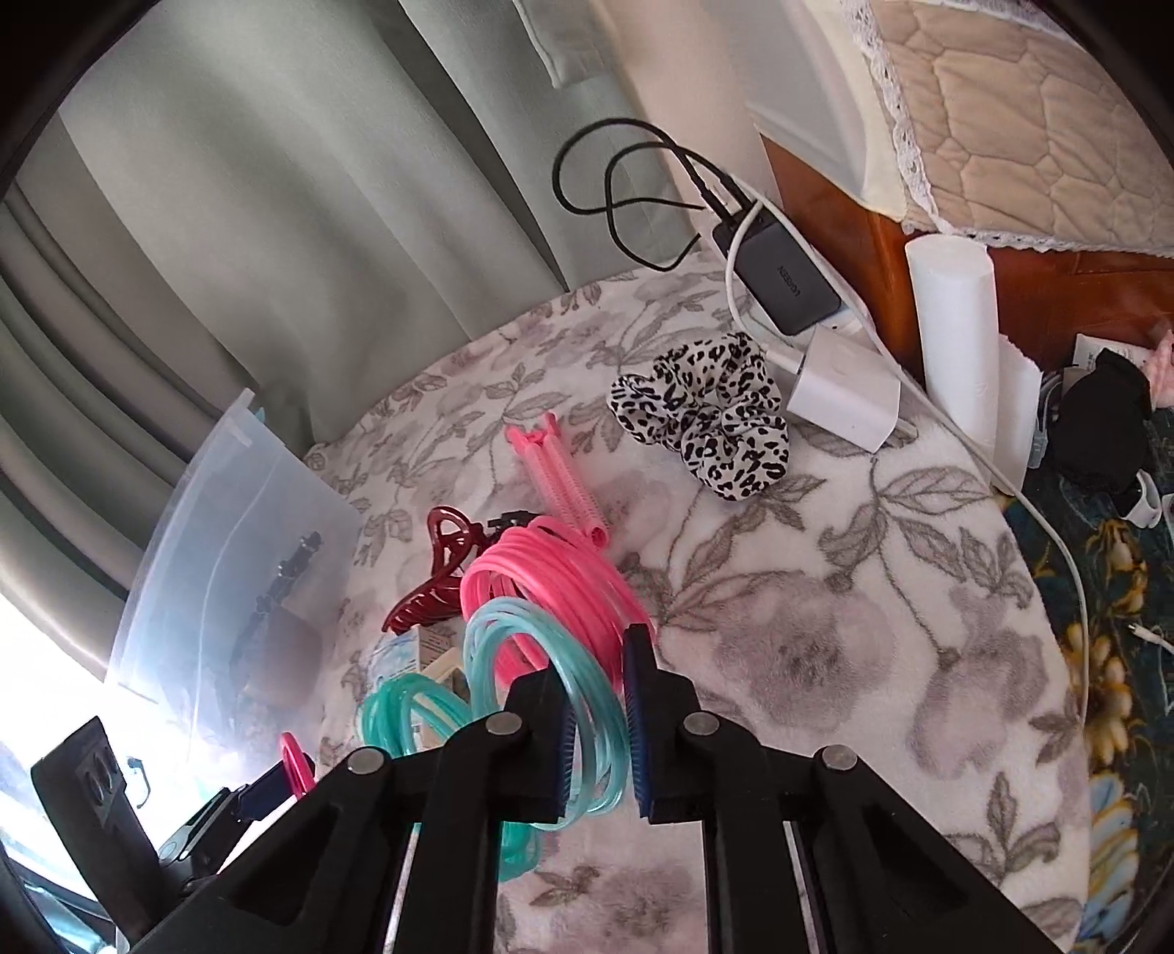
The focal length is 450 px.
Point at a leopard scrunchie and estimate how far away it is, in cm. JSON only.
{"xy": [705, 415], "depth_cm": 21.7}
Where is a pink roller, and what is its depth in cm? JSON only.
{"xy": [562, 470], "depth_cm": 25.4}
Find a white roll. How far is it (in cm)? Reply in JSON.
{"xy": [954, 331], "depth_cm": 13.7}
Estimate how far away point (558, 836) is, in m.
0.160
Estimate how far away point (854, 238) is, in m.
0.189
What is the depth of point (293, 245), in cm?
30.0
